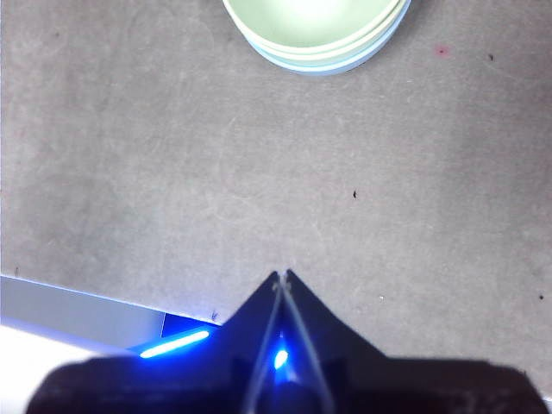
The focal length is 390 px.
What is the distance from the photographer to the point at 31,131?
405 millimetres

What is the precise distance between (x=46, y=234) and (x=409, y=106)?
368 mm

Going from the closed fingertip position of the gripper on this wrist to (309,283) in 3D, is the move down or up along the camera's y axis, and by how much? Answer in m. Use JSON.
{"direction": "down", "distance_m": 0.037}

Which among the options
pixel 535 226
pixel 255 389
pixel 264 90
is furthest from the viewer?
pixel 264 90

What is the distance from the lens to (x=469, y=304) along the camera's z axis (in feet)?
0.992

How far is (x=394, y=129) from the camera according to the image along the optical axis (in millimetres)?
321

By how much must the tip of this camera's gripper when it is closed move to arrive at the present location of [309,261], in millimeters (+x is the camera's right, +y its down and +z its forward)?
(22, 19, 210)

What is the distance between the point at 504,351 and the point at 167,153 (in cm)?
32.8

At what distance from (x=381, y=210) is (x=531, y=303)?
129 mm

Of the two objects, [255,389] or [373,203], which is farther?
[373,203]

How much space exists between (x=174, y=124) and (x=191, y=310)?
0.174 meters

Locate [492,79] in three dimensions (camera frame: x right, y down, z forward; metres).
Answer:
(0.164, -0.099, 0.306)

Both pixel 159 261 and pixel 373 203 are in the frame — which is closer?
pixel 373 203

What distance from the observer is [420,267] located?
31.2 cm

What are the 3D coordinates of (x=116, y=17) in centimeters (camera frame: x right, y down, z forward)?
(-16.4, -18.7, 38.7)

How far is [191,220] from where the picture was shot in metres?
0.360

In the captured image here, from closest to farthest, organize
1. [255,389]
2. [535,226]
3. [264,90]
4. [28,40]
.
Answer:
[255,389] → [535,226] → [264,90] → [28,40]

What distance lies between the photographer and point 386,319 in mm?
316

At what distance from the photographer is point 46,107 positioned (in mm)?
402

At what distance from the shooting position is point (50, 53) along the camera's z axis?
0.404m

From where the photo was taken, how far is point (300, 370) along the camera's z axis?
0.094m

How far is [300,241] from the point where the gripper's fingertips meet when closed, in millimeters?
213

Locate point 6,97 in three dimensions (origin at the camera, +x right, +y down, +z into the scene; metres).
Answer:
(-0.295, -0.115, 0.415)

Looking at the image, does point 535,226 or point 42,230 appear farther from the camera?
point 42,230

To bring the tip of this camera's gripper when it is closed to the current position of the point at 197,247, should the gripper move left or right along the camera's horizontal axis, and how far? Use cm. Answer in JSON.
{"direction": "left", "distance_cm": 8.0}

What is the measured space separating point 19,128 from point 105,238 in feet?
0.514

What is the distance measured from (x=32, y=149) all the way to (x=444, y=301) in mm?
420
